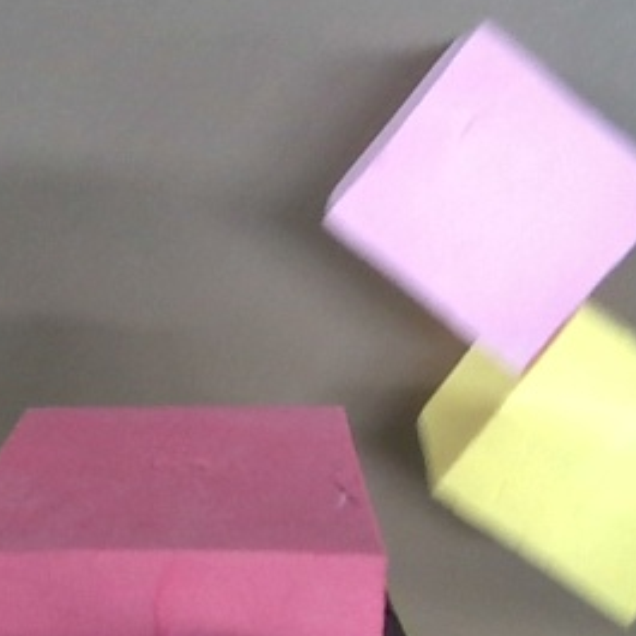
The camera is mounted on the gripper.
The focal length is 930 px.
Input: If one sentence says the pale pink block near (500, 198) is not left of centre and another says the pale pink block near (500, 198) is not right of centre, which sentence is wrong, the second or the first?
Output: the second
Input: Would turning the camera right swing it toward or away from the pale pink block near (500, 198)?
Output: toward
